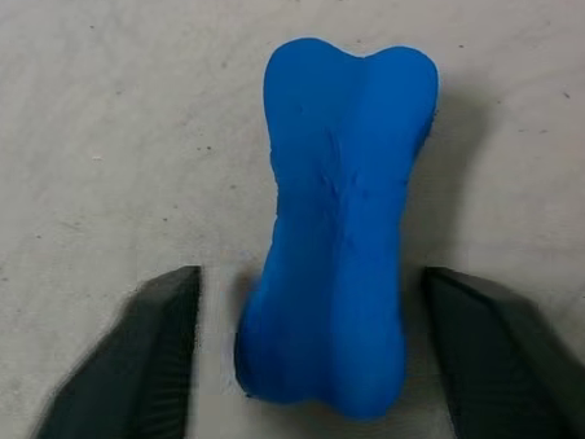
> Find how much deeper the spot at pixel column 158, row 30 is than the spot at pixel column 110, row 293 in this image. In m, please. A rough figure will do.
0.02 metres
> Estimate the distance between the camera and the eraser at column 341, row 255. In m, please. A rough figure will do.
0.09 metres
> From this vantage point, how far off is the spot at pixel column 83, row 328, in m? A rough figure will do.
0.12 metres
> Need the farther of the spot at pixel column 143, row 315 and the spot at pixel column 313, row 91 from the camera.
the spot at pixel column 313, row 91
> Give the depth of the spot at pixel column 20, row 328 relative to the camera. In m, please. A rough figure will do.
0.12 metres
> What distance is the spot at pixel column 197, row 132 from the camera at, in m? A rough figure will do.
0.13 metres
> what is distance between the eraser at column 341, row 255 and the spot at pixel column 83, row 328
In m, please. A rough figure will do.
0.07 metres
